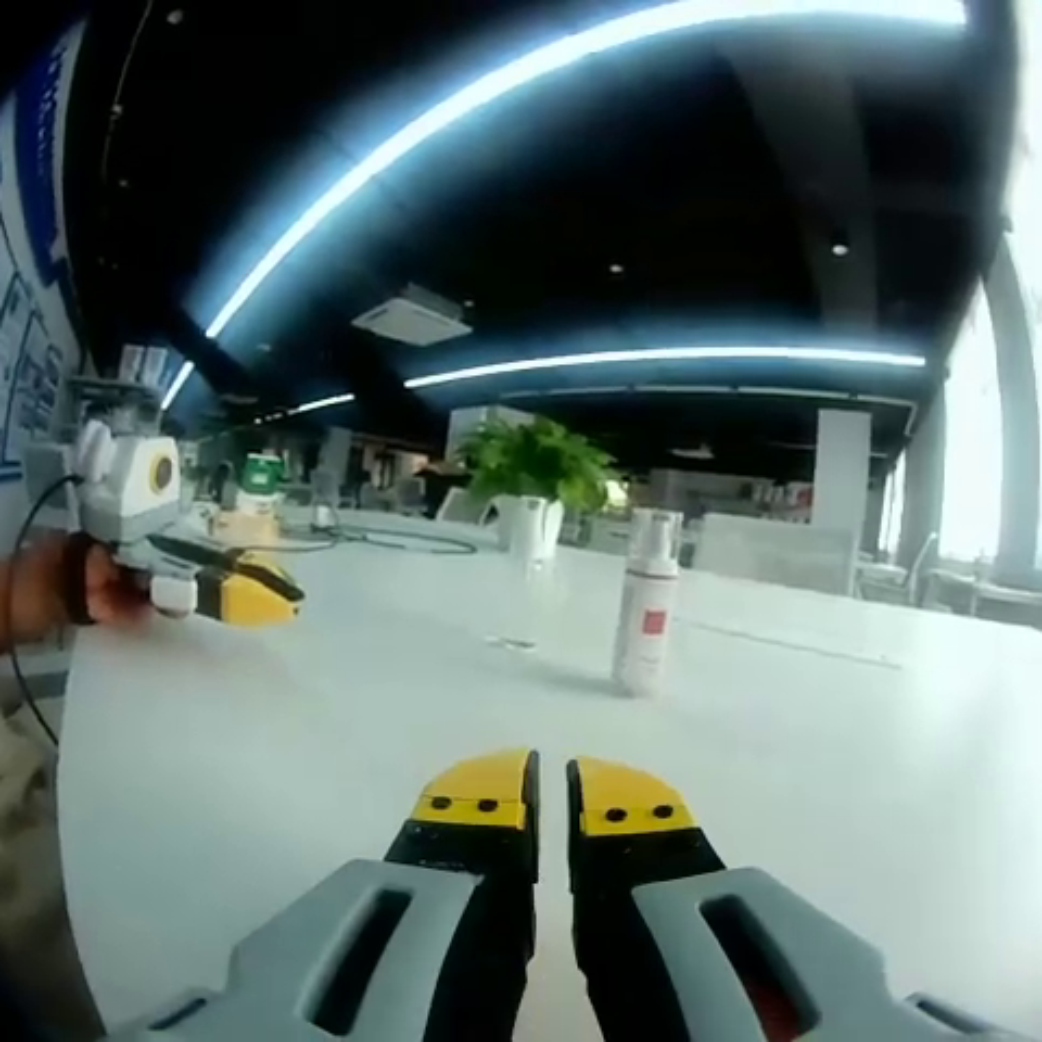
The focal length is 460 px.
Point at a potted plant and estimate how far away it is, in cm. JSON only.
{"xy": [517, 461], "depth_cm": 93.1}
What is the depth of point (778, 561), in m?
1.11
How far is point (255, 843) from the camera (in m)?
0.10
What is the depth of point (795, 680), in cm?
34.1
